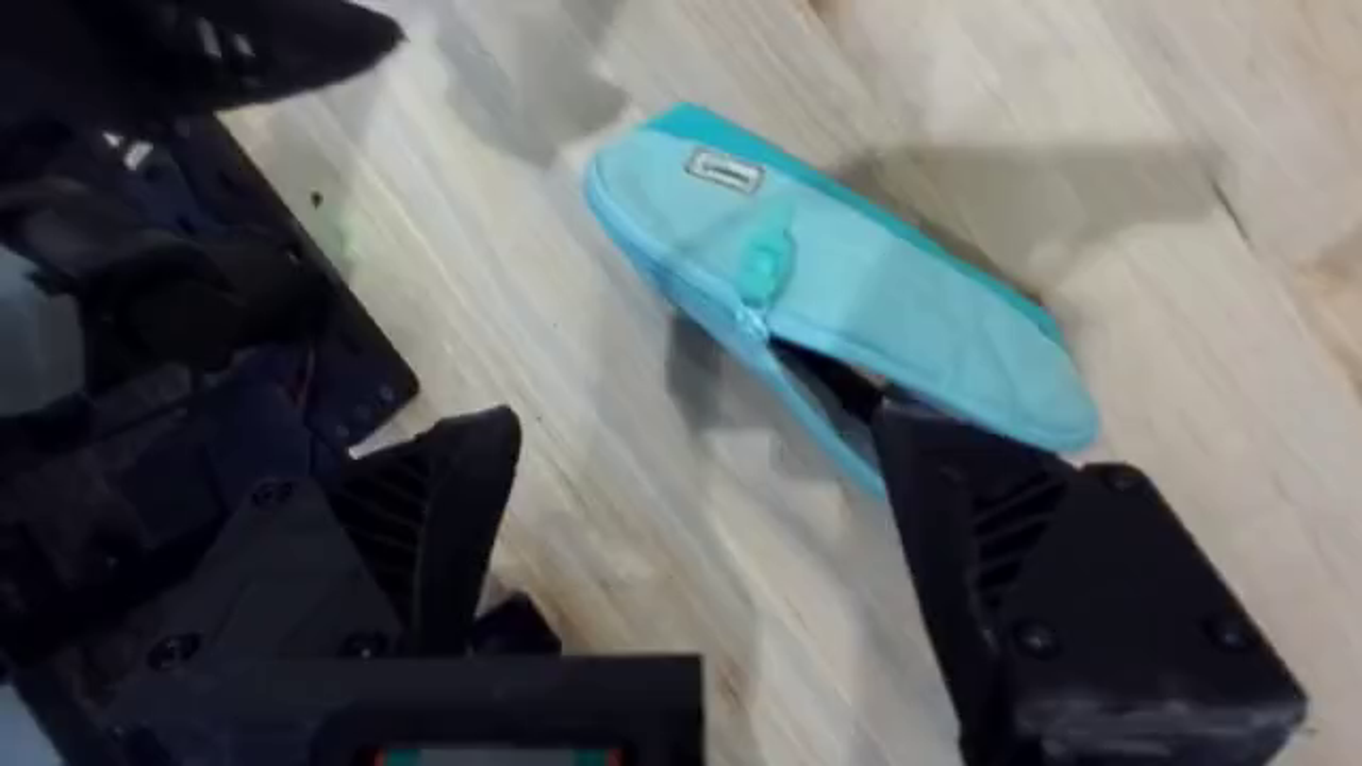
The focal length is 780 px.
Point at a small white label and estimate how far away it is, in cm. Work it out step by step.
Pixel: (711, 167)
Edges: (689, 159), (760, 182)
Span in pixels = sqrt((760 - 689)^2 + (182 - 159)^2) = 75 px
True span: about 3.3 cm
Distance from the camera = focal length * true span / span in pixels = 780 * 3.3 / 75 = 34.3 cm
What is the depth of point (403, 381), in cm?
44.3
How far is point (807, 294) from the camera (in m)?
0.29
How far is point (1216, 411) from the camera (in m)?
0.35
